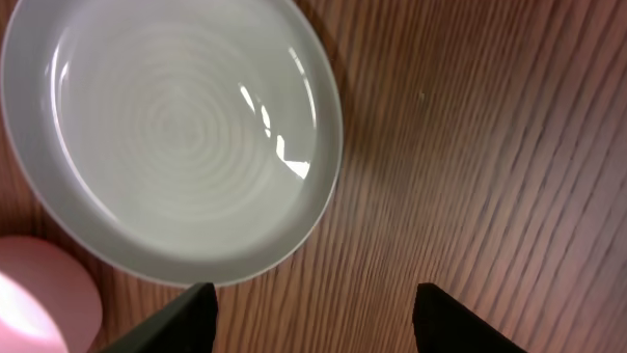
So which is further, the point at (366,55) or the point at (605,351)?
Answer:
the point at (605,351)
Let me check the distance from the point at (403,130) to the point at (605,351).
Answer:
roughly 18.7 cm
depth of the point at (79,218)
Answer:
roughly 21.8 cm
